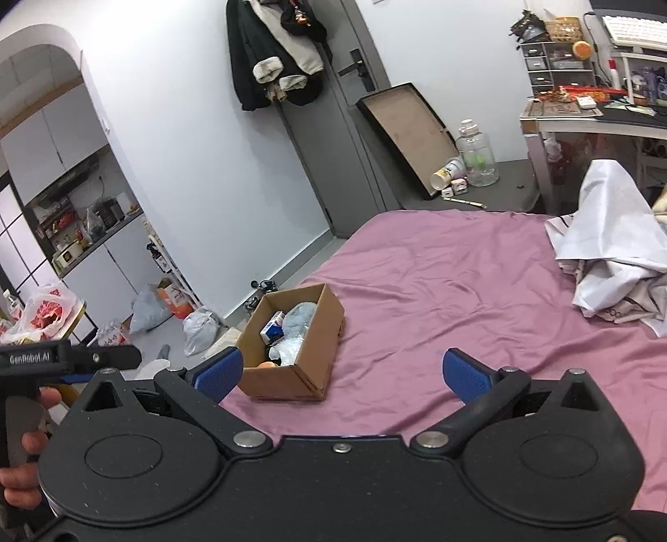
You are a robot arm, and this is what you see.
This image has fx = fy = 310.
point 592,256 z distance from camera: 14.5 in
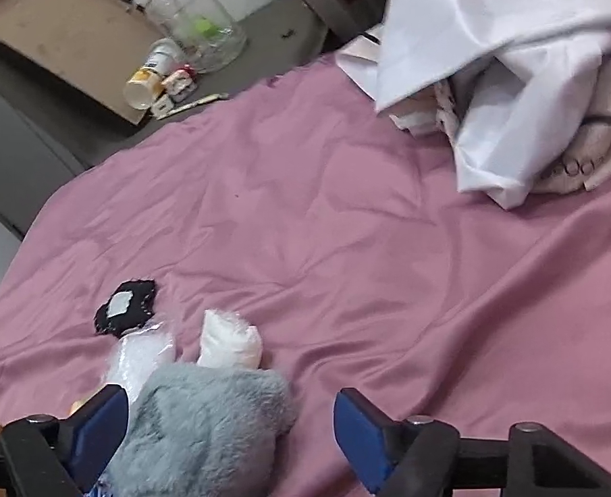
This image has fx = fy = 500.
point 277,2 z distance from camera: 37.0 in
